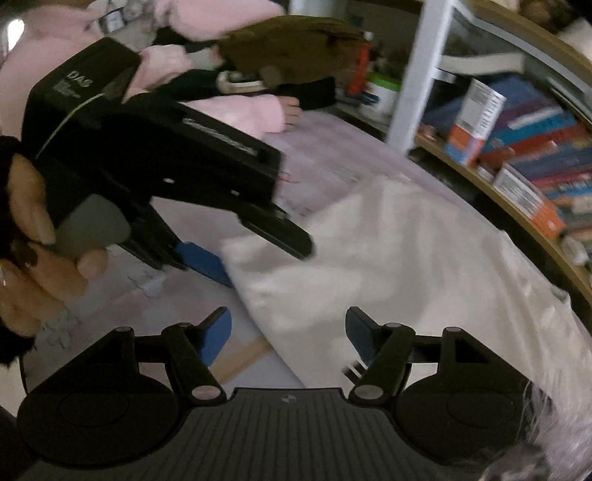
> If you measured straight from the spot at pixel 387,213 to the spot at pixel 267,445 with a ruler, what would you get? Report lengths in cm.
29.8
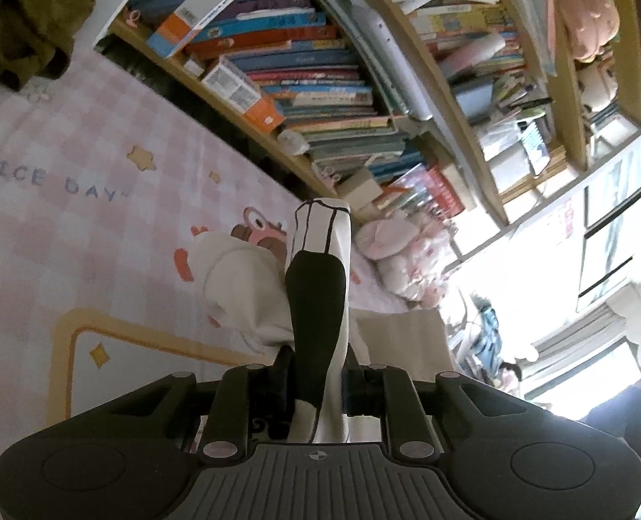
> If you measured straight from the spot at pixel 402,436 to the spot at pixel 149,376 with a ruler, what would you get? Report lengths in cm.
17.3
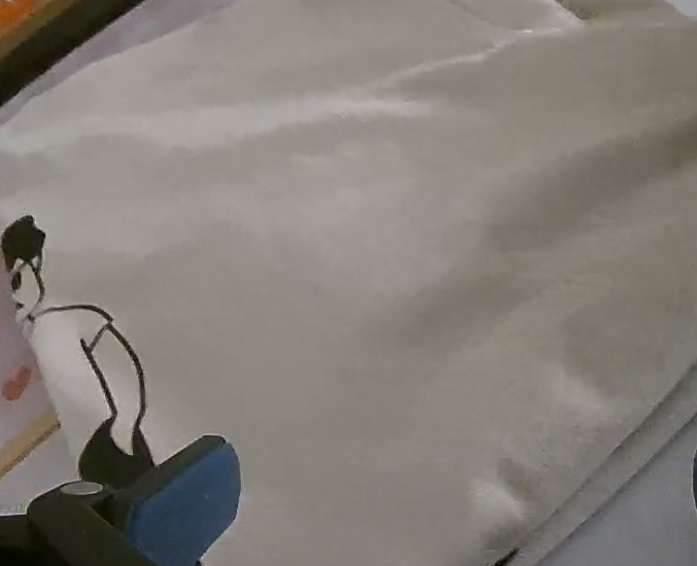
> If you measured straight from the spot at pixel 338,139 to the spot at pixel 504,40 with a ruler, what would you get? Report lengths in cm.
6.6
